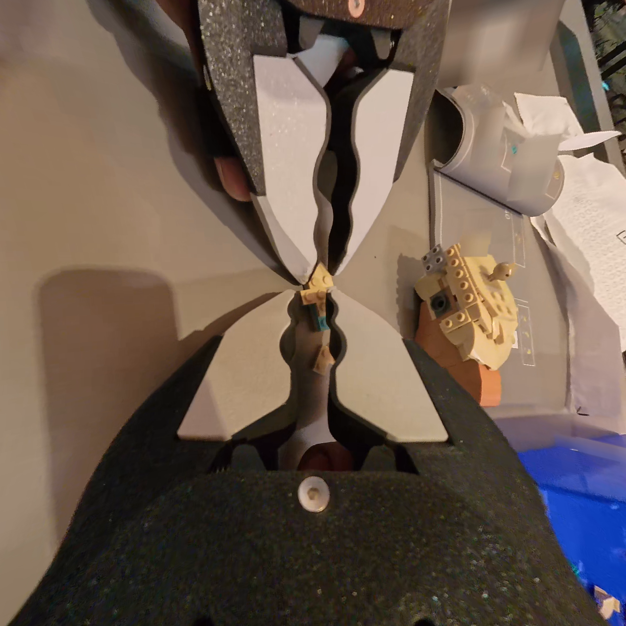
From where this photo was taken, how far away is the loose corner plate @ x=323, y=360 (inches)? Just the number. -> 5.9
When you look at this photo, can you tell me which of the two, the spot at pixel x=284, y=140 or the spot at pixel x=145, y=157, is positioned farther away from the camera that took it? -> spot at pixel x=145, y=157
The spot at pixel x=145, y=157 and the loose corner plate @ x=323, y=360: distance (inches)? Just the number. -> 5.5
What depth does the camera see the spot at pixel x=221, y=163 at (inches)? Just the number. -> 4.4
Estimate the true distance between the spot at pixel x=221, y=163 and the spot at pixel x=4, y=161. [inches] Just the number. -> 3.5
How far does the spot at pixel x=37, y=130 lie from the point of view of this shot (inches)? Just the number. -> 4.5
Please give distance of the spot at pixel x=284, y=140 from the spot at pixel x=102, y=266. [inches] Just the number. -> 3.8
